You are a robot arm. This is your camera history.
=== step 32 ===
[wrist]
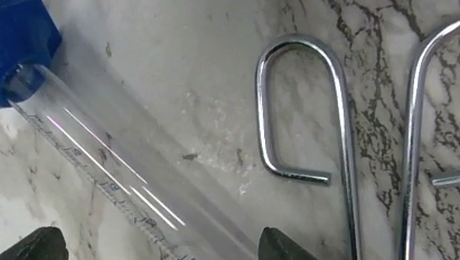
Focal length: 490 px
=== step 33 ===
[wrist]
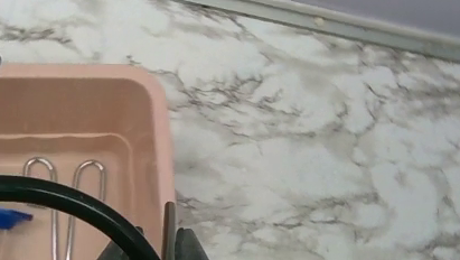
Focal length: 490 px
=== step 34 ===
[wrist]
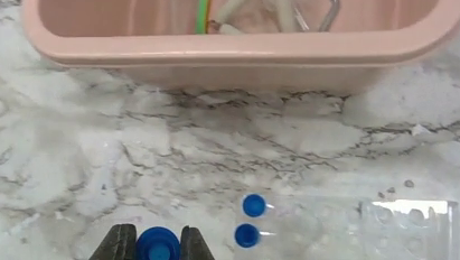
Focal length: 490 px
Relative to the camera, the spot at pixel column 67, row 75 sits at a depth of 41 centimeters.
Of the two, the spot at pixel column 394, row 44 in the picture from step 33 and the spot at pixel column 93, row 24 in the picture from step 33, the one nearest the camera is the spot at pixel column 93, row 24 in the picture from step 33.
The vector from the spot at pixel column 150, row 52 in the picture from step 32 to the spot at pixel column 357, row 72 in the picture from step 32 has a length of 8 centimeters.
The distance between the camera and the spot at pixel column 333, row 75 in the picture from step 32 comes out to 16 centimeters.
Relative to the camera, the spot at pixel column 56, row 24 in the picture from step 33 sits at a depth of 50 centimeters.
